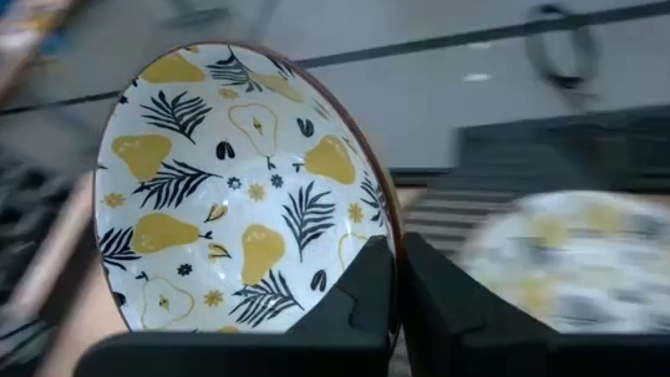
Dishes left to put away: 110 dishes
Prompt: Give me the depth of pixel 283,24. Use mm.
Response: 2517 mm.

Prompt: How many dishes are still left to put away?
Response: 110 dishes

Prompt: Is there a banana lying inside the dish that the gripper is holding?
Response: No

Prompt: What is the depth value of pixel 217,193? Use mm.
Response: 167 mm.

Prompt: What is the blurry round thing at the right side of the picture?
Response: A patterned dish

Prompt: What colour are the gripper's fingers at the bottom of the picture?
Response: Black

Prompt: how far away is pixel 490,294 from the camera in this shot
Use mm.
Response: 71 mm.

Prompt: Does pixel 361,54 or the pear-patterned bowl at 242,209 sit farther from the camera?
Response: Pixel 361,54.

